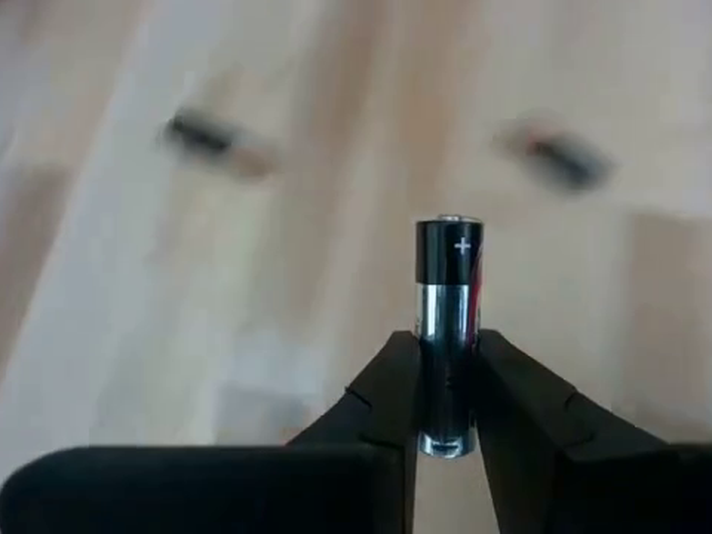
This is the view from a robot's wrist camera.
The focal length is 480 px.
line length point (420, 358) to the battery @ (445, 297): 1.2 centimeters
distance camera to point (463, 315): 8.9 centimeters
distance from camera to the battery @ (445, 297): 8.8 centimeters
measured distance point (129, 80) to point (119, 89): 0.7 centimeters
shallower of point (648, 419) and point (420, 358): Point (420, 358)
